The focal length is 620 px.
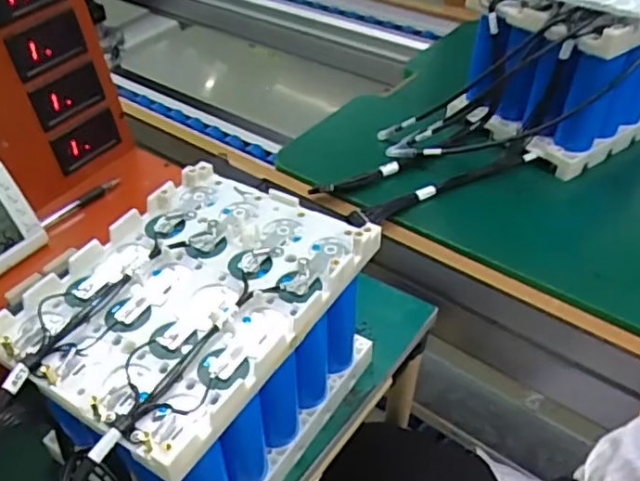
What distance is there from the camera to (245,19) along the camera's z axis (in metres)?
1.254

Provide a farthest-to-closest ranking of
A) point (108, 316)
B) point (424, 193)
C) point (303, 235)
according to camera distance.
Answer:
point (424, 193) > point (303, 235) > point (108, 316)

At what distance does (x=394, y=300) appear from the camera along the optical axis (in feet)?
2.070

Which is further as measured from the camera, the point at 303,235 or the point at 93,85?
the point at 93,85

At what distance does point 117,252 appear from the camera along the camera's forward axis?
1.539ft

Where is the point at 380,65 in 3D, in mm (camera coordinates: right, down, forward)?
(102, -302, 1122)

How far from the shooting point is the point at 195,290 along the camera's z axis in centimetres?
43.5

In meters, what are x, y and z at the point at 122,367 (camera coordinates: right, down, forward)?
(-0.126, 0.081, 0.380)

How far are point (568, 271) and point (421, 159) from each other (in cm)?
22.6

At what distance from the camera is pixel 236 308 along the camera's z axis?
0.411 m

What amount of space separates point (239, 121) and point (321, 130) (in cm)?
75.6

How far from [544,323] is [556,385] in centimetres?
8.7

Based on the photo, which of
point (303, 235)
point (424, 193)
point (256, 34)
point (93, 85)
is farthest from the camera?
point (256, 34)

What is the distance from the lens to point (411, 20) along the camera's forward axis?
3.718 ft

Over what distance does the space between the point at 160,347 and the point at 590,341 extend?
1.275 ft

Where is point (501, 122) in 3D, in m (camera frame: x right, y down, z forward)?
(0.208, -0.136, 0.761)

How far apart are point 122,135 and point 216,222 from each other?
0.237 meters

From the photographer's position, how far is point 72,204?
0.599m

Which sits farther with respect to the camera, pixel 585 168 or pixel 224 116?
pixel 224 116

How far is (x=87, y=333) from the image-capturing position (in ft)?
1.312

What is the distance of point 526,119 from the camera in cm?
75.5

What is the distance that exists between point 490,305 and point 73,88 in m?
0.461
